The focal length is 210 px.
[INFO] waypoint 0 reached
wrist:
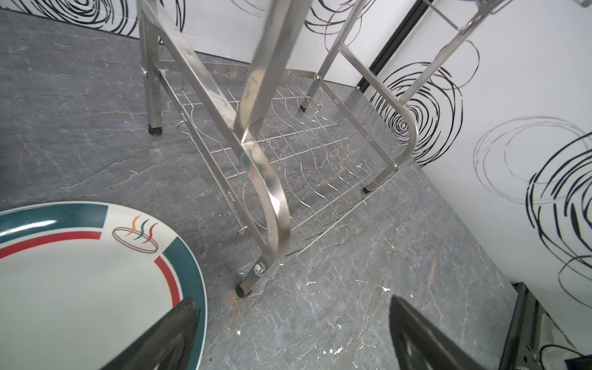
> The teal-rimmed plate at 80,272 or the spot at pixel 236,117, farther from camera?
The teal-rimmed plate at 80,272
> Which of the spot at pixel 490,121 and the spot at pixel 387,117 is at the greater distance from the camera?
The spot at pixel 387,117
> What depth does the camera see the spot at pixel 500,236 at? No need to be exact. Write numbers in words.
Fifty-five centimetres
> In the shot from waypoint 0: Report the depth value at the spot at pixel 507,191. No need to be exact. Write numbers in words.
Fifty-three centimetres
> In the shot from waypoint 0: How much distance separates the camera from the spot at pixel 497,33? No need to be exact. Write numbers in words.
Fifty-one centimetres
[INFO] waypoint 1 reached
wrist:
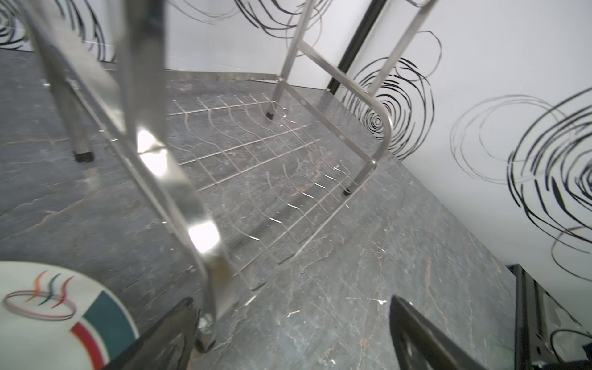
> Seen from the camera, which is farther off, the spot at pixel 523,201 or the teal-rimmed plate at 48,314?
The spot at pixel 523,201
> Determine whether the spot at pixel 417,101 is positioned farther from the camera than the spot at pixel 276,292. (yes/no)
Yes
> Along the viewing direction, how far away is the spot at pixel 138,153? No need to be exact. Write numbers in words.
Nine centimetres
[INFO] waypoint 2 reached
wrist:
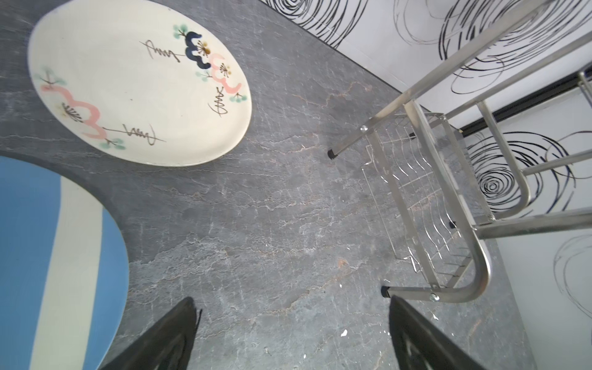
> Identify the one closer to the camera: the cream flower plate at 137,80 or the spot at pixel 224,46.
The cream flower plate at 137,80
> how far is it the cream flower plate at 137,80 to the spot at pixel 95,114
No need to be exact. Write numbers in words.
Six centimetres
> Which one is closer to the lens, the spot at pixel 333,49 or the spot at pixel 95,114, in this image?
The spot at pixel 95,114
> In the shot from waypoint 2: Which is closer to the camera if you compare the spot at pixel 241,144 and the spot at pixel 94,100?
The spot at pixel 94,100
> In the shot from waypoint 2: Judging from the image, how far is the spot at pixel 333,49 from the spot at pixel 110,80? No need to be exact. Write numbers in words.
Forty-three centimetres
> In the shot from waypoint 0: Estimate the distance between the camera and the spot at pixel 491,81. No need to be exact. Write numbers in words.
Fifty-three centimetres
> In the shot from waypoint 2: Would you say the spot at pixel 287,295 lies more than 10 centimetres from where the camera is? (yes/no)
Yes
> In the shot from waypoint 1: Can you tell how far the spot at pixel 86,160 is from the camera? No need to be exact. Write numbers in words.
Twenty-three centimetres
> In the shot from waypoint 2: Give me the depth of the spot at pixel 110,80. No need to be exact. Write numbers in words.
Twenty-one centimetres
